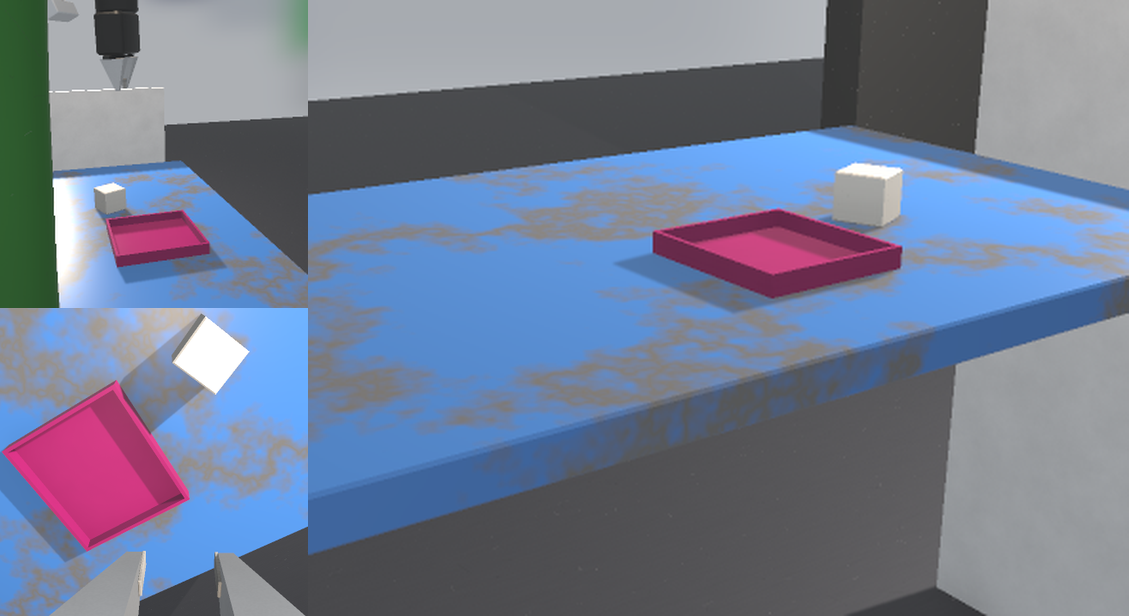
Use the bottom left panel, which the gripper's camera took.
Q1. Say whether the block @ (208, 354) is left of the gripper. Write 1 for yes and 0 for no.
A1. 0

Q2. After a 45 cm push forward along its pointing axis, is the end effector still shy of the tray @ (99, 468)? Write 1 for yes and 0 for no.
A2. 0

Q3. how much further forward from the jaw tips to the block @ (208, 354)
Measure in cm. Digits only.
A3. 18.2

Q4. Would the jaws have to travel up or down in the wrist-cam image to be aimed directly at the block @ (208, 354)?
A4. up

